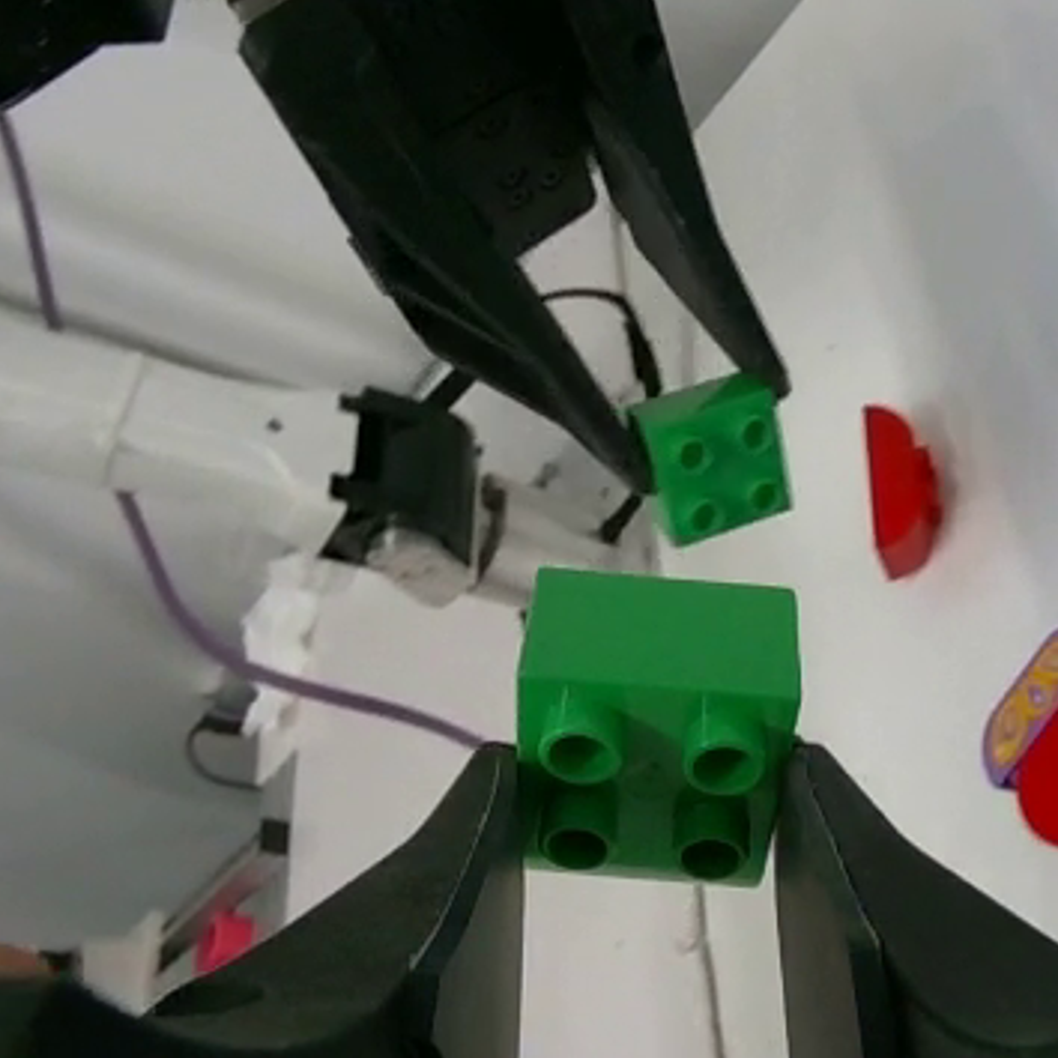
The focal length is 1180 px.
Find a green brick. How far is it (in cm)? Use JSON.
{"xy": [661, 685], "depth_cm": 12.9}
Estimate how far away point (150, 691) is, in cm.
147.7
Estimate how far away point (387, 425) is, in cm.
55.9
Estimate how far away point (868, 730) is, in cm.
46.9
